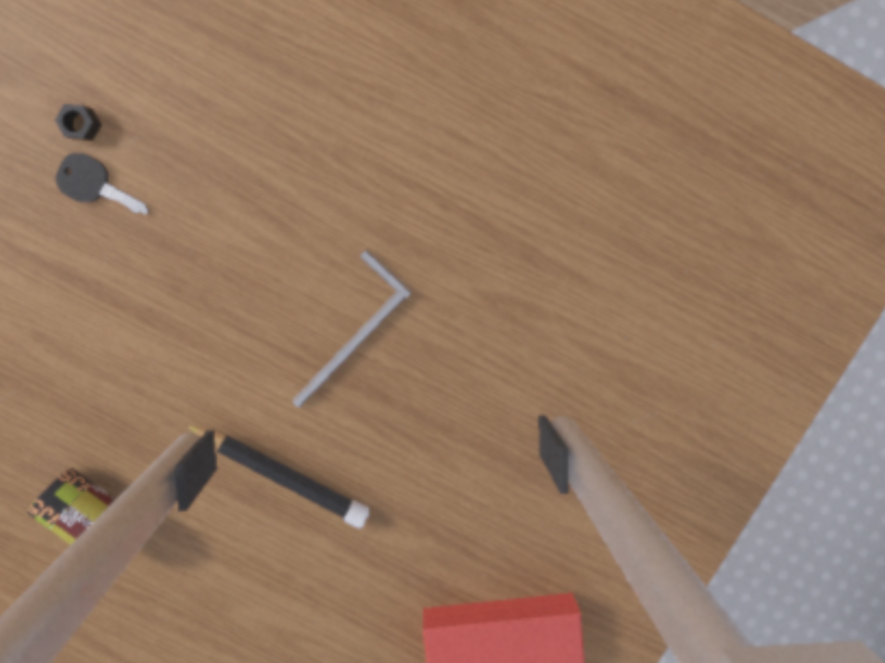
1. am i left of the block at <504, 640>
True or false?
true
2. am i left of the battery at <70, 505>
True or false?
false
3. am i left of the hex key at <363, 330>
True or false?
false
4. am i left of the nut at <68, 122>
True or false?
false
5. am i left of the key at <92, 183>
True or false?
false
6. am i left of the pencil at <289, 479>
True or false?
false
